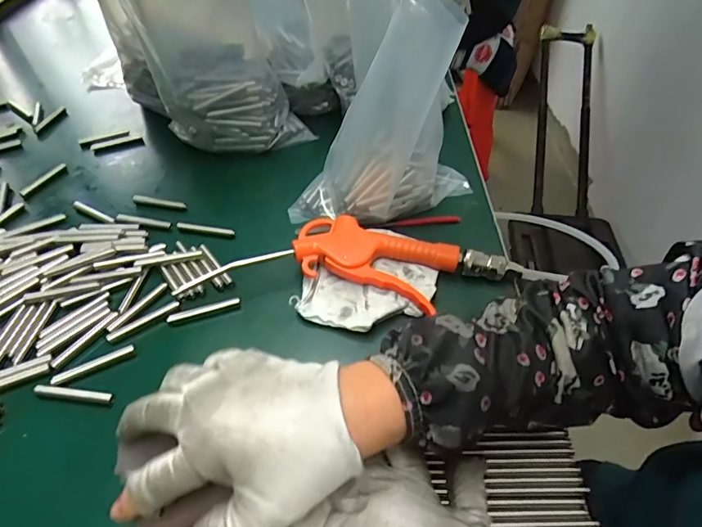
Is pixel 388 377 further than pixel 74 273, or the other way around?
pixel 74 273

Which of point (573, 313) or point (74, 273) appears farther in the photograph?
point (74, 273)

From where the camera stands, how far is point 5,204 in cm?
48.2

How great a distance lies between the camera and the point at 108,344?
1.167 feet

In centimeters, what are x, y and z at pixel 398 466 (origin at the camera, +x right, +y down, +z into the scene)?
(2.8, 12.1, 27.3)

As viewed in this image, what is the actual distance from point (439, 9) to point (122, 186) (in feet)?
1.216

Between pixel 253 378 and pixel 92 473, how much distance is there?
0.478 ft

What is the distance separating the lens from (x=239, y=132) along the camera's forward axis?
0.501 meters

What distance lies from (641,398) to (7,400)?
1.357ft

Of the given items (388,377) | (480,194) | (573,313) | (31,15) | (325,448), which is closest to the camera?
(325,448)

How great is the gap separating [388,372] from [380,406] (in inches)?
0.81

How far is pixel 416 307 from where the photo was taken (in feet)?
1.219

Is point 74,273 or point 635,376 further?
point 74,273

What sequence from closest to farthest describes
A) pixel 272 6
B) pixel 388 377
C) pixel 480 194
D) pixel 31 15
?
pixel 388 377
pixel 480 194
pixel 272 6
pixel 31 15

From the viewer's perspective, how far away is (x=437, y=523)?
238 millimetres

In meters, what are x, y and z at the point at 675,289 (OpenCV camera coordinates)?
(0.169, 0.013, 0.239)

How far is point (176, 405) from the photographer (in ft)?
0.804

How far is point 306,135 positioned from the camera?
557 millimetres

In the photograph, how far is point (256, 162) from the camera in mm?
538

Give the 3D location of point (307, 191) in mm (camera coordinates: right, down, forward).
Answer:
(-44, -73, 463)

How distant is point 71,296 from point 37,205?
164 mm

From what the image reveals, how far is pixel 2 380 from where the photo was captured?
0.333 meters

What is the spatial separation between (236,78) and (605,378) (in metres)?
0.439
